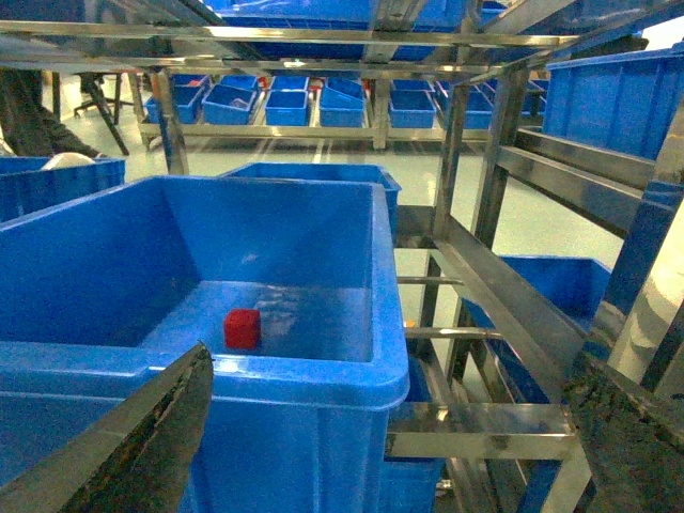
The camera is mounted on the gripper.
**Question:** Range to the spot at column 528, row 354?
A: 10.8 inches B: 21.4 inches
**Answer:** B

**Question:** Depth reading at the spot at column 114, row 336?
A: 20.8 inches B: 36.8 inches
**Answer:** A

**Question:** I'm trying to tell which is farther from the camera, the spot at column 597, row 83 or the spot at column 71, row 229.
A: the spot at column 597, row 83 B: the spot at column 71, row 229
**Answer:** A

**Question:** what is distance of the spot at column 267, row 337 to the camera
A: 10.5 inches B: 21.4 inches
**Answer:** B

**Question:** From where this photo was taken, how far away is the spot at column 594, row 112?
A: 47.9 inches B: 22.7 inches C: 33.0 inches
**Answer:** C

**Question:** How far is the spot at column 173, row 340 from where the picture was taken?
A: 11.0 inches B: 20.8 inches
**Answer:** B

